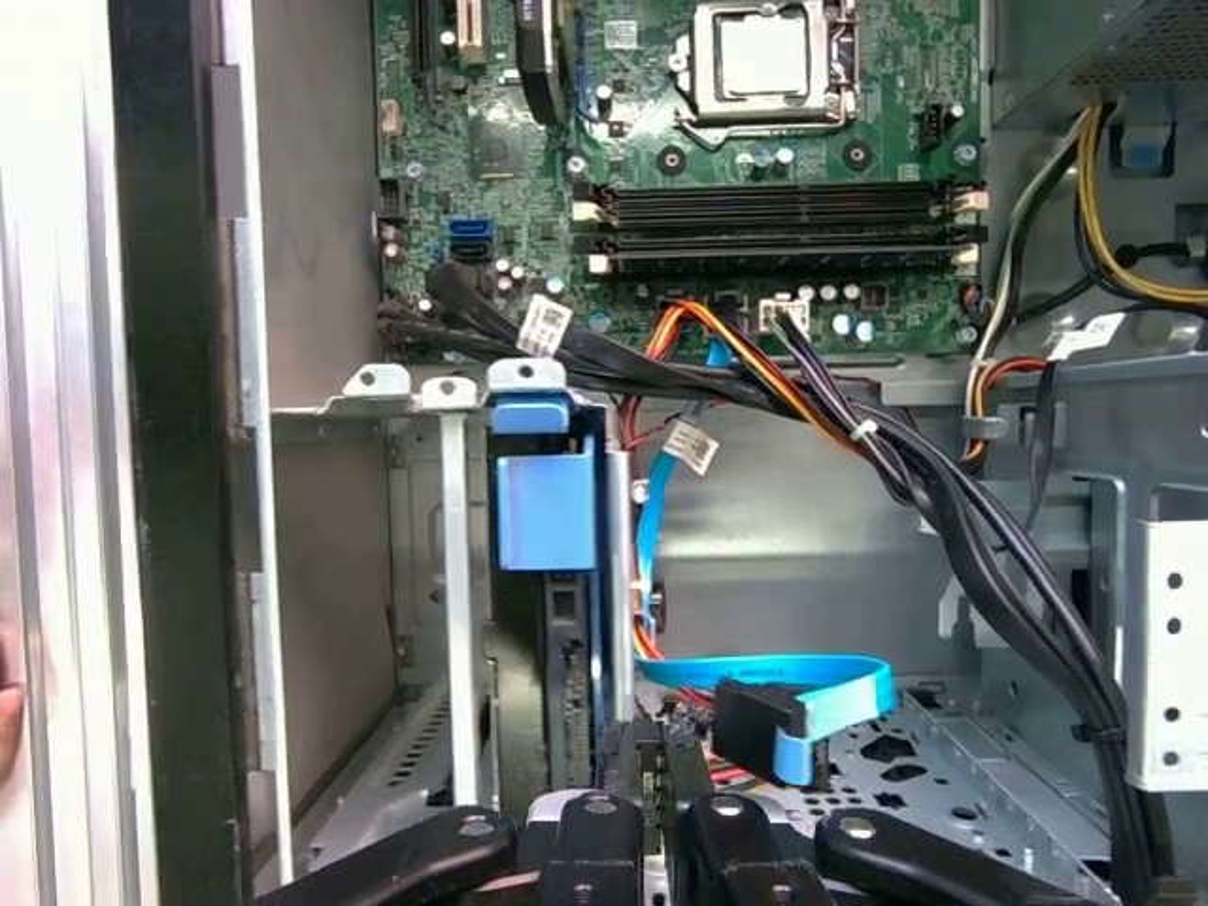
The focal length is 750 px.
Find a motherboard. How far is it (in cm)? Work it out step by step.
Pixel: (752, 159)
Edge pixels: (380, 177), (978, 177)
Size in pixels = 978 - 380 = 598 px
True size ~ 24.0 cm
Distance from the camera = focal length * true size / size in pixels = 750 * 24.0 / 598 = 30.1 cm
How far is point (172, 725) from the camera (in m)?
0.157
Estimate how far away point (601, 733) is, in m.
0.176
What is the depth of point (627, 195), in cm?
29.6
